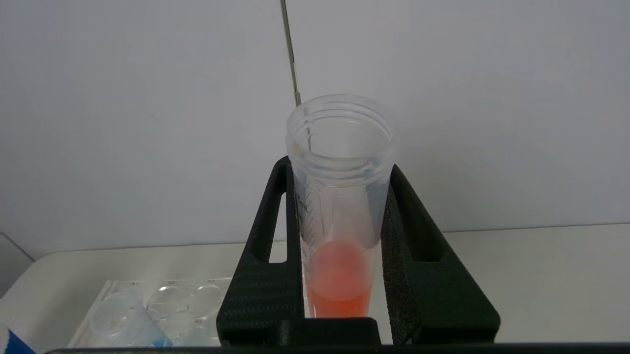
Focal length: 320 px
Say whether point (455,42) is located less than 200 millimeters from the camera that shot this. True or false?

False.

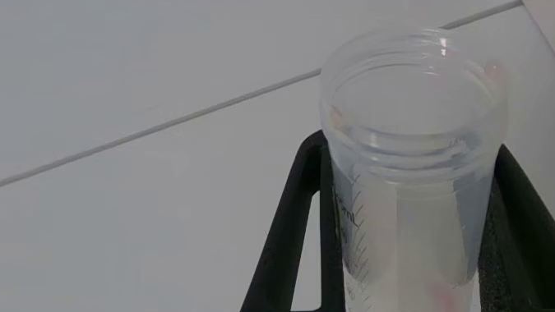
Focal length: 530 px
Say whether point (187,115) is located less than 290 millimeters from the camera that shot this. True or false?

False.

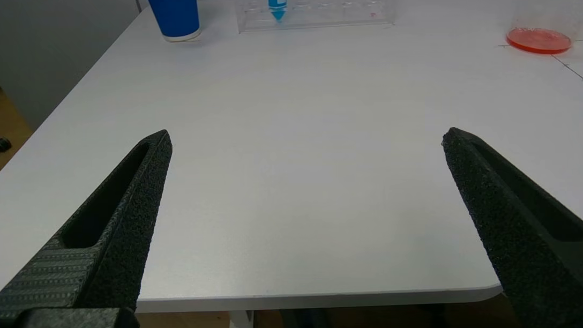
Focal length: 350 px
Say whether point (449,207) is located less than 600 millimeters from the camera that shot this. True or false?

True.

